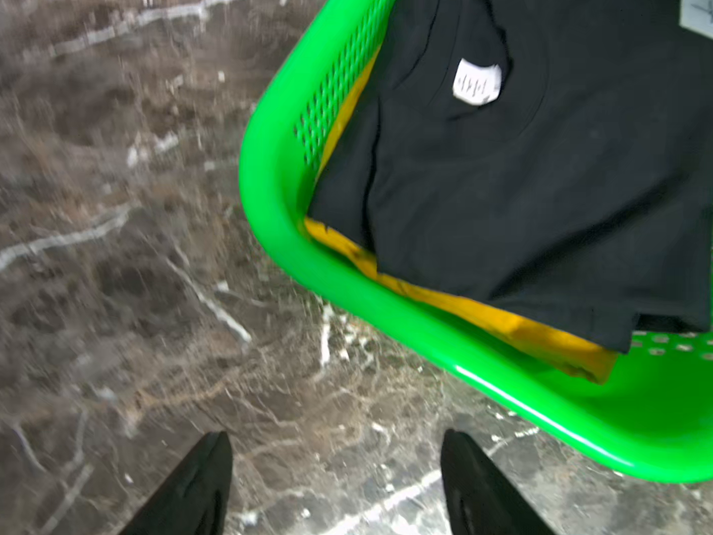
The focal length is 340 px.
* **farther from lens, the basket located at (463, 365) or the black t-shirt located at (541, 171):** black t-shirt
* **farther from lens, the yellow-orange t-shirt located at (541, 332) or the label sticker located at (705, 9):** label sticker
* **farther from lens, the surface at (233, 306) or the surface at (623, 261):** surface at (233, 306)
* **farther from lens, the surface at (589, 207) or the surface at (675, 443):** surface at (589, 207)
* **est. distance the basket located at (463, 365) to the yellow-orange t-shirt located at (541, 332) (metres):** 0.08
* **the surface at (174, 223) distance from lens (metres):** 0.25
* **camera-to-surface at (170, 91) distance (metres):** 0.28
